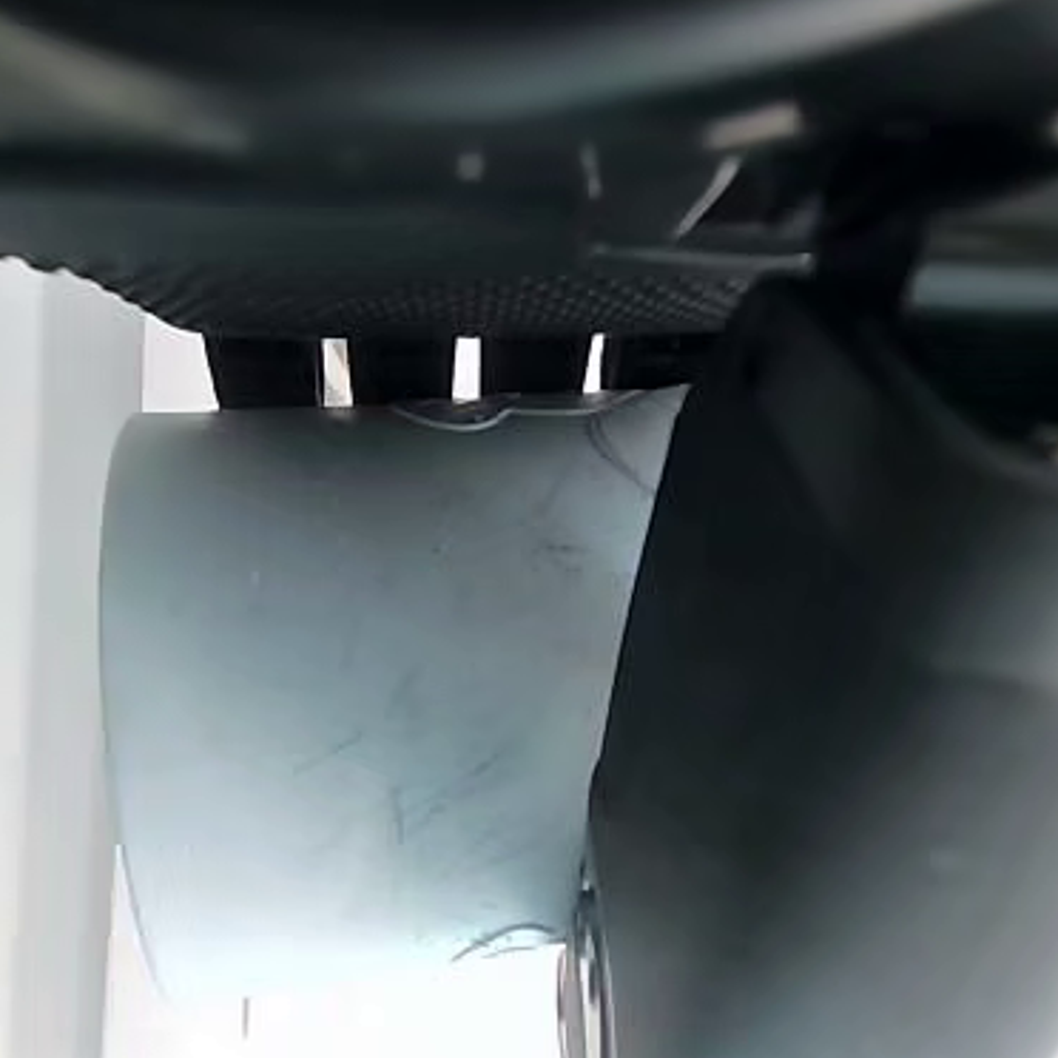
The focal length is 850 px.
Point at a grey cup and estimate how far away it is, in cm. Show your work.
Position in the image: (342, 695)
Edge pixels: (384, 407), (413, 975)
Size in pixels = √((413 - 384)² + (975 - 407)²) = 569 px
Actual size ≈ 6.2 cm
Depth = focal length × actual size / size in pixels = 850 × 6.2 / 569 = 9.3 cm
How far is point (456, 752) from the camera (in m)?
0.084
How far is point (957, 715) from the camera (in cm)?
4.5
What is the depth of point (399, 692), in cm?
8.4
